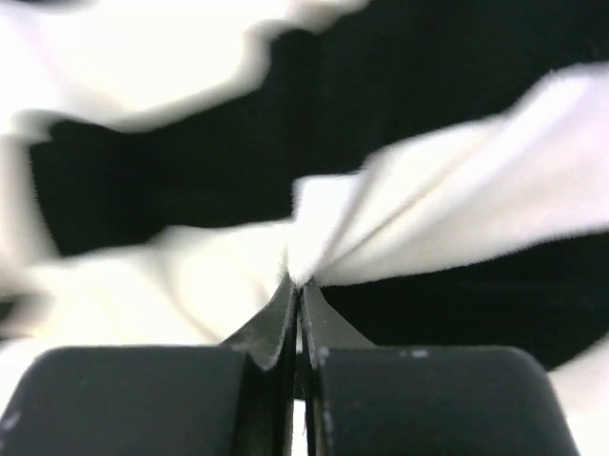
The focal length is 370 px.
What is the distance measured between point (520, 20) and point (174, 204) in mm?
183

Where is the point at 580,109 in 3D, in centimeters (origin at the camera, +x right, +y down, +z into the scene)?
(11.7, -5.0, 15.5)

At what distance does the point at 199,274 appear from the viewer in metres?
0.206

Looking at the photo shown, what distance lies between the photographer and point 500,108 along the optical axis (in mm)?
162

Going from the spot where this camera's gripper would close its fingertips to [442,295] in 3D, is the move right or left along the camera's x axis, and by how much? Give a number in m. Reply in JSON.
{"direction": "right", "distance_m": 0.068}

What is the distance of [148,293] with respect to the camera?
0.692 feet

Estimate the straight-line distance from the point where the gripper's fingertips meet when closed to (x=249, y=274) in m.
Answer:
0.053

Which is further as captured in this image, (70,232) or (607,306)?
(70,232)

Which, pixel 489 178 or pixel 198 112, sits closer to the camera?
pixel 489 178

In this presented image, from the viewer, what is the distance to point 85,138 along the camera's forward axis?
20.1 cm

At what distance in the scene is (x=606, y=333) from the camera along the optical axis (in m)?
0.173

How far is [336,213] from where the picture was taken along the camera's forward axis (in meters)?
0.166

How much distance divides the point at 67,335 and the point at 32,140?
118mm

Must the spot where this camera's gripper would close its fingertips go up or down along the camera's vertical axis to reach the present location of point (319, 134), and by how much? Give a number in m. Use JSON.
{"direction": "up", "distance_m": 0.066}

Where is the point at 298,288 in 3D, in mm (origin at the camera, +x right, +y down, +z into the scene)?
(-1, 20, 126)

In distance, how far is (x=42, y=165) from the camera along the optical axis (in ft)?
0.681

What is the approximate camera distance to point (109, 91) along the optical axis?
7.75 inches

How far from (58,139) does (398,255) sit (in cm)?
19.2

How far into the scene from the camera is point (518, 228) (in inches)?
6.58

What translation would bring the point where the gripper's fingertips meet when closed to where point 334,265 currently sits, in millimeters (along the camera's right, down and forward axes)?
(16, -4, 20)

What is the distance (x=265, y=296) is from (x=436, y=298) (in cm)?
8.5

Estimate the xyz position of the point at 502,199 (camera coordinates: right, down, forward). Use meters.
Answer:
(0.089, -0.013, 0.164)

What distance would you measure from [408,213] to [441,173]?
2.2 cm

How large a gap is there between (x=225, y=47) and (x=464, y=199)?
13.5 centimetres
